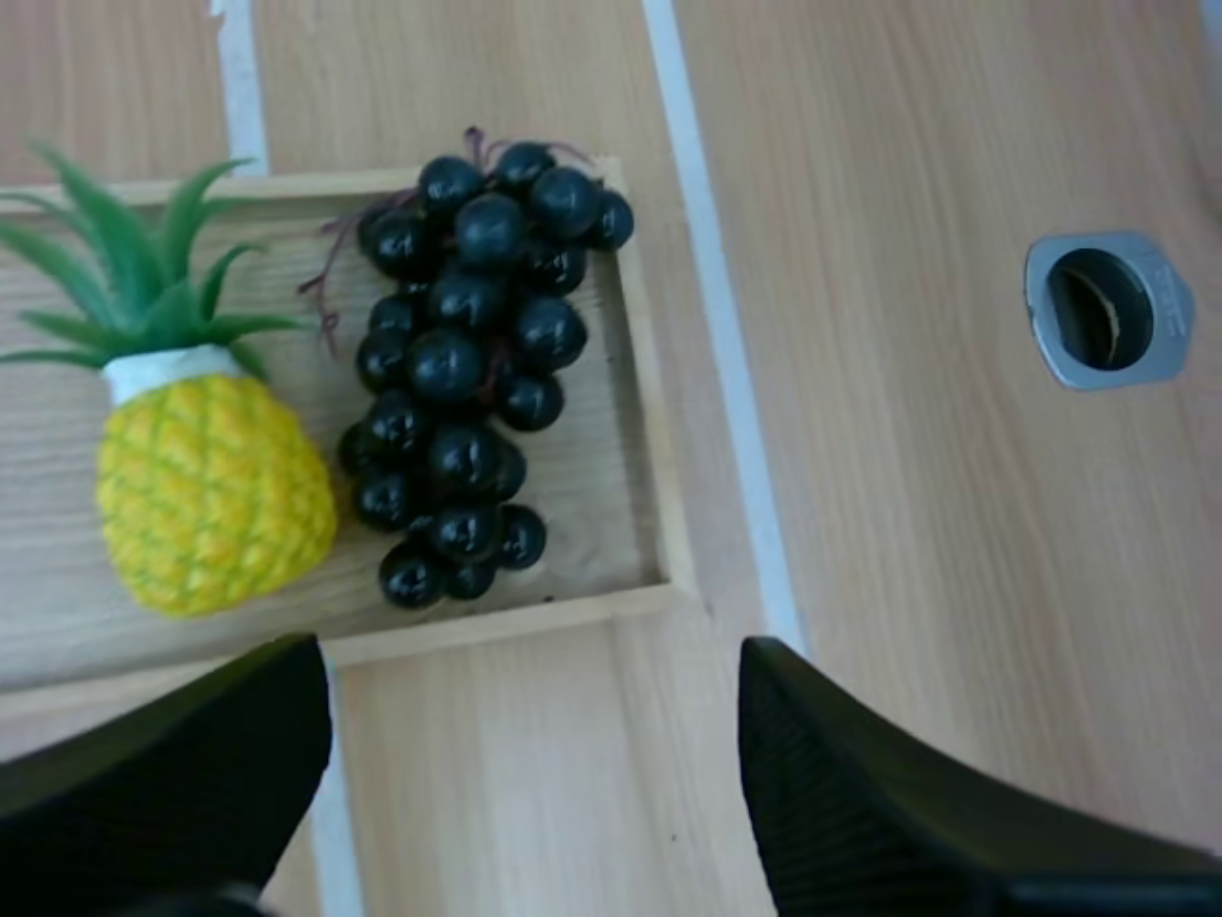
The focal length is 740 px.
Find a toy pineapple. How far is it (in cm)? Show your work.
Location: (214, 488)
Endpoints: (87, 176), (246, 596)
Size in pixels = sqrt((246 - 87)**2 + (596 - 176)**2) = 449 px
Actual size ~ 11.3 cm
Depth = focal length * actual size / size in pixels = 740 * 11.3 / 449 = 18.6 cm
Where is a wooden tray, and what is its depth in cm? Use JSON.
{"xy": [604, 488], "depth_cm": 26.0}
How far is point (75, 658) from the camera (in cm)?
22.3
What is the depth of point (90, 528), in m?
0.229
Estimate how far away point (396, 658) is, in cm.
24.8
